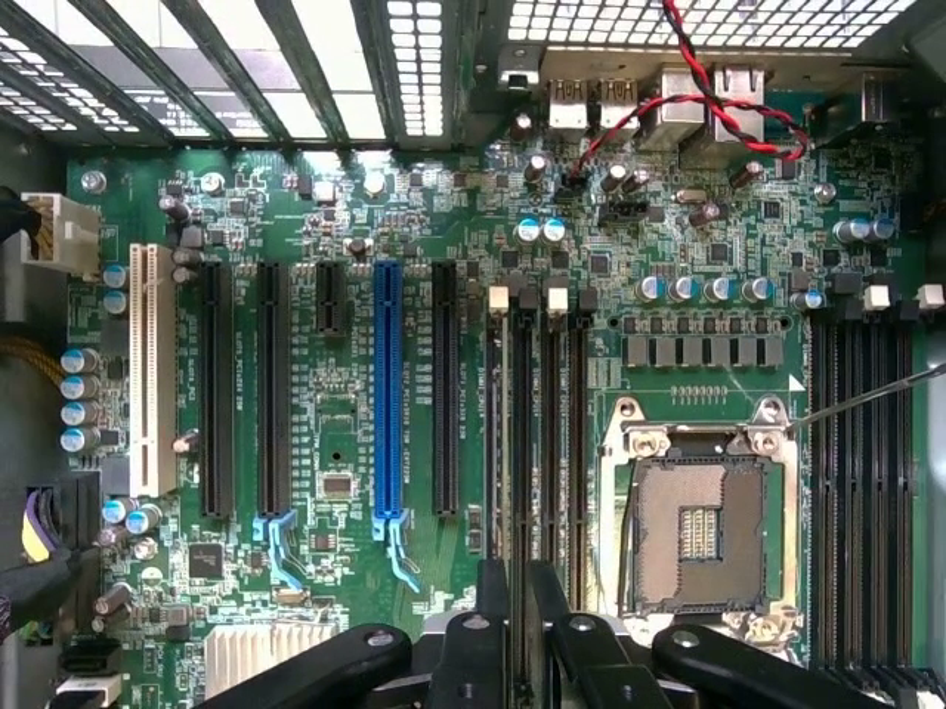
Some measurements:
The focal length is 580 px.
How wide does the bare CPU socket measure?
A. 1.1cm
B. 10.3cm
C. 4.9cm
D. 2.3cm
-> C.
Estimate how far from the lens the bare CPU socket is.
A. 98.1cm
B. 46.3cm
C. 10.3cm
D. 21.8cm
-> D.
